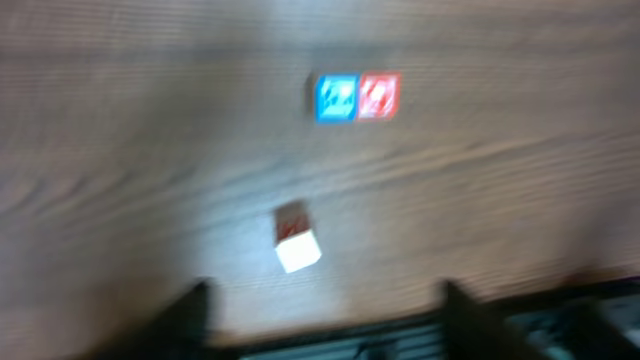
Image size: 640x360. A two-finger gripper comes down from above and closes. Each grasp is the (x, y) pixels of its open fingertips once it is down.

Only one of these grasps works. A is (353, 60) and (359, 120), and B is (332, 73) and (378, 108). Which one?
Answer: A

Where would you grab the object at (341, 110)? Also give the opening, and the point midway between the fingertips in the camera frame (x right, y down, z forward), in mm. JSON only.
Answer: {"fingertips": [[346, 126], [348, 57]], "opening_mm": 52, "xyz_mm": [20, -67, 252]}

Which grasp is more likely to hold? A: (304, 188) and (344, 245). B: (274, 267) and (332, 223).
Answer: B

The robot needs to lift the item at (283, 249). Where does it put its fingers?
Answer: [[269, 247], [322, 225]]

